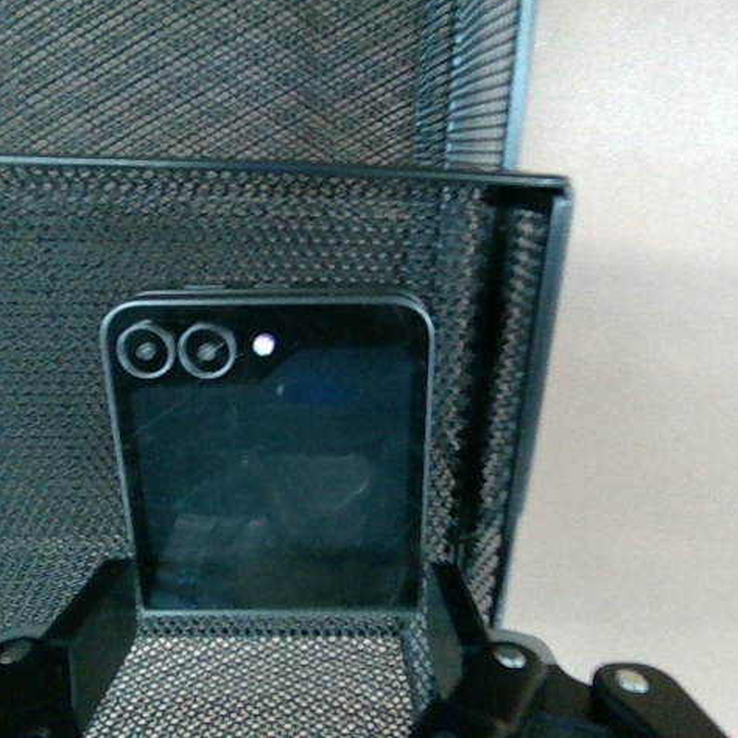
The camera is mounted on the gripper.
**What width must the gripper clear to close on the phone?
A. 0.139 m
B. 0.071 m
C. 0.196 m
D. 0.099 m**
B.

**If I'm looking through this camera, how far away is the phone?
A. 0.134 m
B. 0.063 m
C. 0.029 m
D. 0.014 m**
A.

